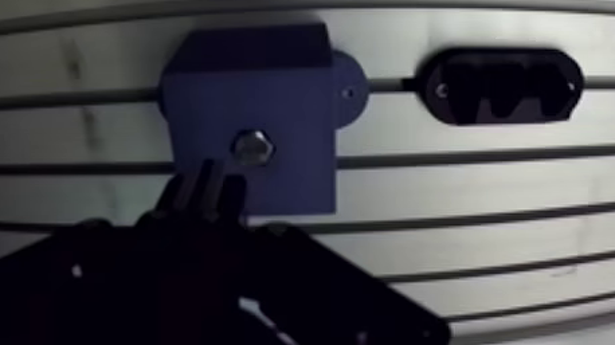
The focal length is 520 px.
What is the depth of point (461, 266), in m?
0.355
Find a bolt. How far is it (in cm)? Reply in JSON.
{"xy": [254, 146], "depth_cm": 22.8}
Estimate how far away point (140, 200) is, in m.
0.327
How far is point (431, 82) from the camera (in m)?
0.281
